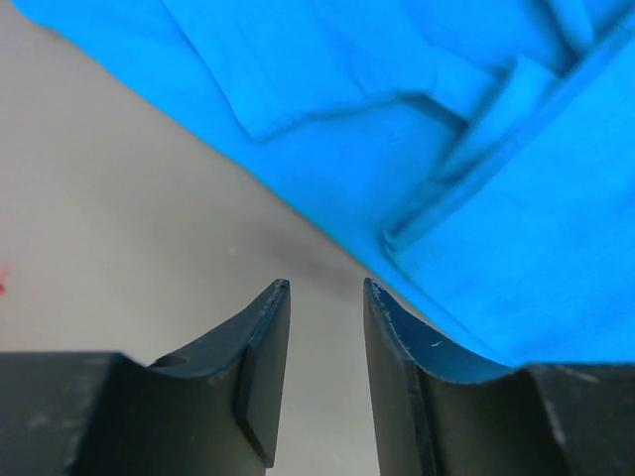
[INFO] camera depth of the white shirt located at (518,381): not visible
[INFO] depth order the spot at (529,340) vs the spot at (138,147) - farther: the spot at (138,147)
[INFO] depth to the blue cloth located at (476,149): 0.141 m
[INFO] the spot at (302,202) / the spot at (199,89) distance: 0.065 m
